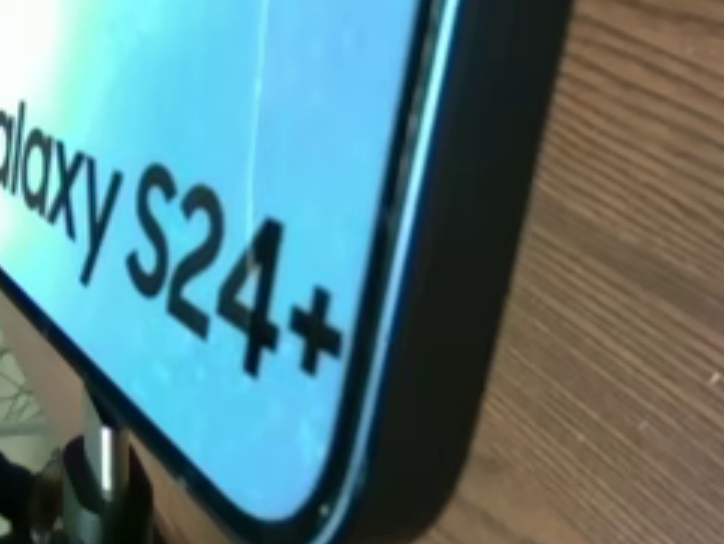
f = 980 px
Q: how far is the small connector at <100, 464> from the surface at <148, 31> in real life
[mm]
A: Straight line: 43 mm.
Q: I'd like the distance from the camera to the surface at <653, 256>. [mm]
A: I'd estimate 313 mm.
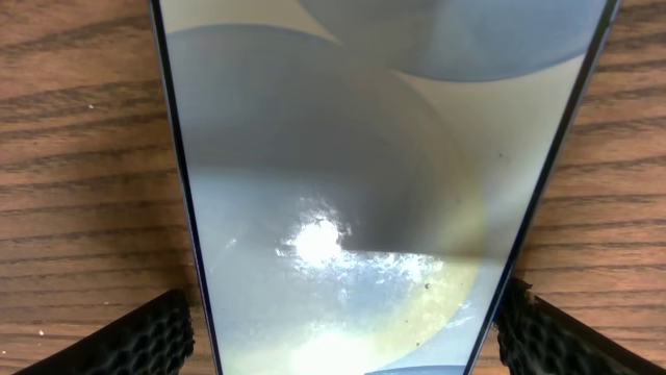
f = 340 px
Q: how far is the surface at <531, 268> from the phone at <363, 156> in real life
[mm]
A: Straight line: 57 mm.
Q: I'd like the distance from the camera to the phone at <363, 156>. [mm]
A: I'd estimate 73 mm.
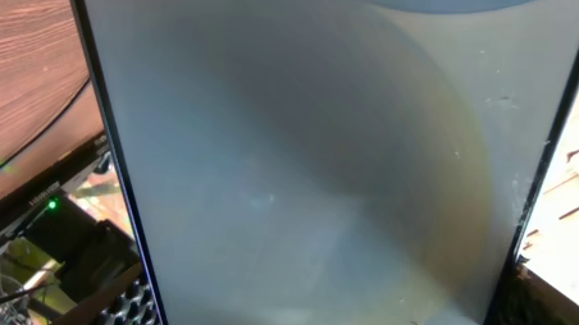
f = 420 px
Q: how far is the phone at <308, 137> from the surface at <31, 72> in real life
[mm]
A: Straight line: 304 mm.
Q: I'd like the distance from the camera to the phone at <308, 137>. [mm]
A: I'd estimate 72 mm.
